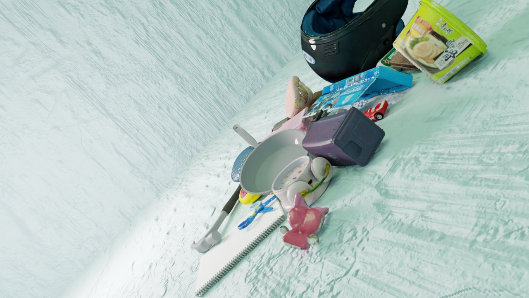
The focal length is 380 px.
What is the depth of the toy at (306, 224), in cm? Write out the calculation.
Edge pixels: (303, 197), (283, 241)
Actual size across the line of sight ≈ 7.9 cm
Size in pixels = √((303 − 283)² + (241 − 197)²) = 48 px
Distance = focal length × actual size / size in pixels = 380 × 7.9 / 48 = 62.5 cm
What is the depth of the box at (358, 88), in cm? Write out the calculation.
Edge pixels: (306, 113), (412, 79)
Actual size across the line of sight ≈ 25.9 cm
Size in pixels = √((412 − 306)² + (113 − 79)²) = 111 px
Distance = focal length × actual size / size in pixels = 380 × 25.9 / 111 = 88.7 cm
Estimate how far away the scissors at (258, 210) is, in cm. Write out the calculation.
Edge pixels: (237, 226), (273, 201)
Actual size across the line of sight ≈ 9.9 cm
Size in pixels = √((273 − 237)² + (226 − 201)²) = 44 px
Distance = focal length × actual size / size in pixels = 380 × 9.9 / 44 = 85.5 cm
